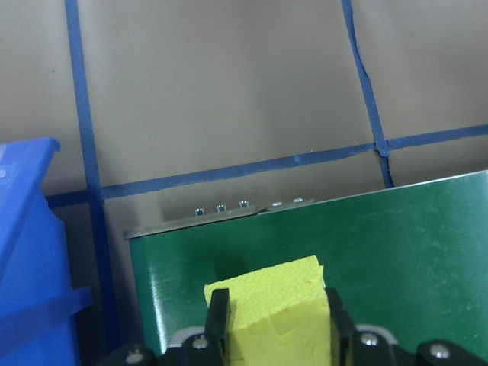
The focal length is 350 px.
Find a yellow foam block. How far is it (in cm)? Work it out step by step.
Position in the image: (280, 313)
Opposite edges: (230, 324), (328, 309)
Apparent size = sqrt((328 - 230)^2 + (324 - 309)^2) = 99 px
Real size ≈ 3.7 cm
Depth = focal length * real size / apparent size = 350 * 3.7 / 99 = 13.1 cm
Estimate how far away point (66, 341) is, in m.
0.23
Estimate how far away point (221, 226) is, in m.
0.21
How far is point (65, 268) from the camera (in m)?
0.25
